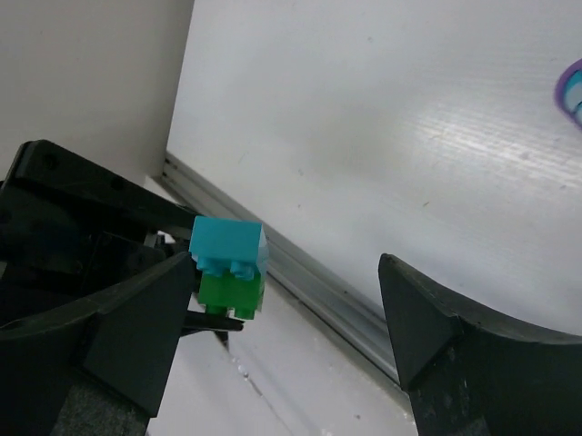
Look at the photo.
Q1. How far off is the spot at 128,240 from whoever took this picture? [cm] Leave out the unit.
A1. 22.1

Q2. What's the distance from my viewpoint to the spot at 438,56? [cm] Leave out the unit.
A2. 30.3

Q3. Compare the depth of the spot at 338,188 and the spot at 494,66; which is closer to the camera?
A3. spot at 494,66

